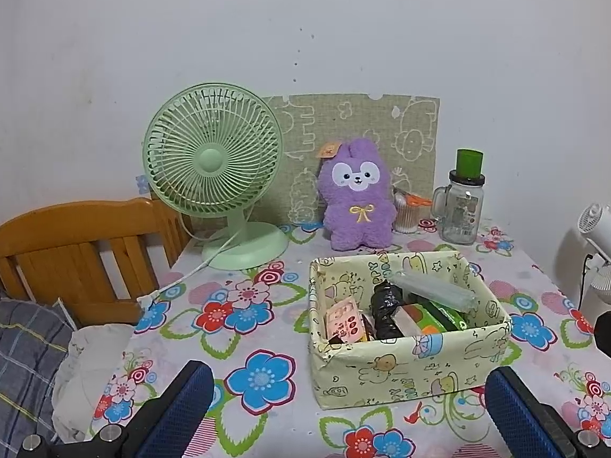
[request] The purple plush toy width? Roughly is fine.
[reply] 12 cm
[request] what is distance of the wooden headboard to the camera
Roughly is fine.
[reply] 63 cm
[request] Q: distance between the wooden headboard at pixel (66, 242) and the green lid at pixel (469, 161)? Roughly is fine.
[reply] 99 cm
